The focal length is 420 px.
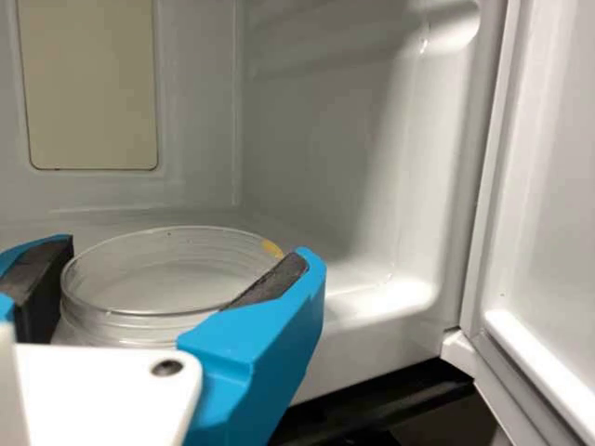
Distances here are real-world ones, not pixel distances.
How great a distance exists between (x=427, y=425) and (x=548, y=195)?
4.64 inches

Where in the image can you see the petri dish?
[131, 321]

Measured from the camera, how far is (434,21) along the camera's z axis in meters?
0.205

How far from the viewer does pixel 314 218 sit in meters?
0.315

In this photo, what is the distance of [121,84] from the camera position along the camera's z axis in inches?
14.18

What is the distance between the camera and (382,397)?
193 millimetres

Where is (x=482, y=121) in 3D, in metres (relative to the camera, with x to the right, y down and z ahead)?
(0.084, -0.046, 0.191)

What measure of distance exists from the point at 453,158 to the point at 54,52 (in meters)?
0.313

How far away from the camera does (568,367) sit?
0.161 metres

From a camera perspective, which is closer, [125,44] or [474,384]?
[474,384]

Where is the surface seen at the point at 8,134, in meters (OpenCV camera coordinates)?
(-0.226, -0.069, 0.329)

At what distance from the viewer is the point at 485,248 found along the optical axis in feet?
0.627

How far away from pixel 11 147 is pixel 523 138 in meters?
0.357

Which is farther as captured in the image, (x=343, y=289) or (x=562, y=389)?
(x=343, y=289)

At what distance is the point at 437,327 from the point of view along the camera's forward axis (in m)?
0.208

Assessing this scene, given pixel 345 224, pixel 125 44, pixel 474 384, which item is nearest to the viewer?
pixel 474 384

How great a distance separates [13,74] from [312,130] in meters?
0.234

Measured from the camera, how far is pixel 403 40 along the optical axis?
0.735 ft

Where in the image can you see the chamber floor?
[344,269]
